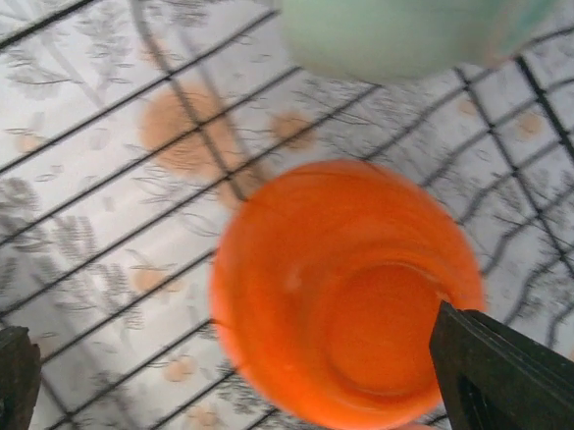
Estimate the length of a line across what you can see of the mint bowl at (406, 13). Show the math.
True span: about 9.0 cm
Edges: (282, 21), (543, 21)
Span in pixels = 543 - 282 = 261 px
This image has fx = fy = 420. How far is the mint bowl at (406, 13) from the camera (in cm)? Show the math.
Depth = focal length * true span / span in pixels = 420 * 9.0 / 261 = 14.5 cm
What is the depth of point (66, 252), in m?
0.20
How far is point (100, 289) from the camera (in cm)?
20.6
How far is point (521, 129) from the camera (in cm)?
24.8
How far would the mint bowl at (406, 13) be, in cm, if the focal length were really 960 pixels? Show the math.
Depth = focal length * true span / span in pixels = 960 * 9.0 / 261 = 33.1 cm
